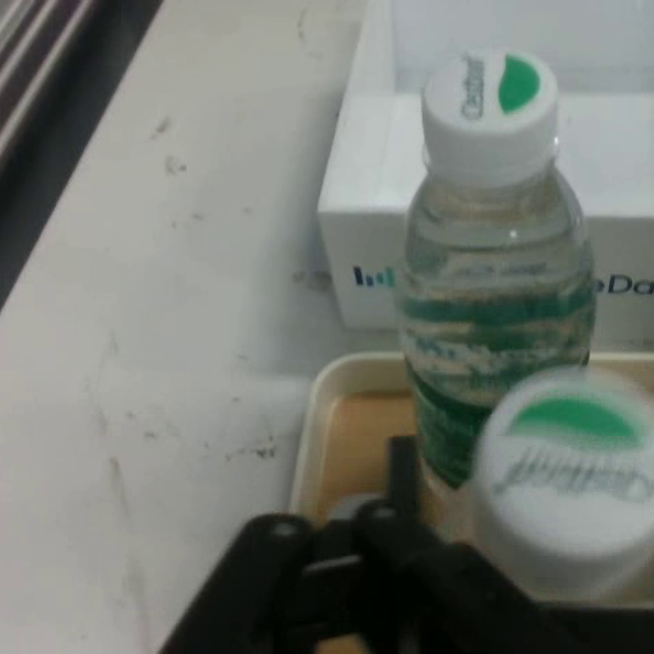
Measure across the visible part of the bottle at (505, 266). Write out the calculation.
Real size ≈ 5.4 cm
Edge pixels: (396, 278), (592, 258)
Size in the image = √((592 - 396)² + (278 - 258)²) = 197 px
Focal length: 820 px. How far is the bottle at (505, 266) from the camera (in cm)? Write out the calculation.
Depth = focal length · real size / size in the image = 820 · 5.4 / 197 = 22.5 cm
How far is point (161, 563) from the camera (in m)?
0.320
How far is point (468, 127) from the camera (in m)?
0.185
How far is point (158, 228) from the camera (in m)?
0.436
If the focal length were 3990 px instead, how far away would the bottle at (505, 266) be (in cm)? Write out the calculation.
Depth = focal length · real size / size in the image = 3990 · 5.4 / 197 = 109.4 cm
